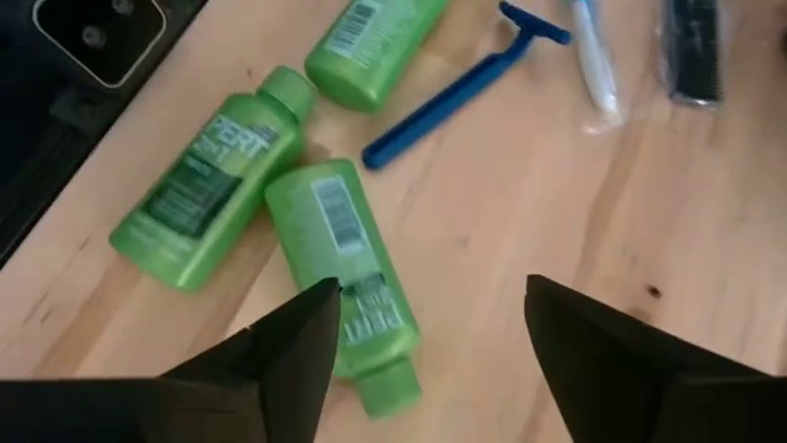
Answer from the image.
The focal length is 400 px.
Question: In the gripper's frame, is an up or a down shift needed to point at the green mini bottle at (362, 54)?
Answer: Shift up.

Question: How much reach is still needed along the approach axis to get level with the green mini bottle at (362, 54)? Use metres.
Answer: The green mini bottle at (362, 54): 0.092 m.

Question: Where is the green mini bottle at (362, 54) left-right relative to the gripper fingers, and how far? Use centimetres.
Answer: 2.8 cm to the left or so.

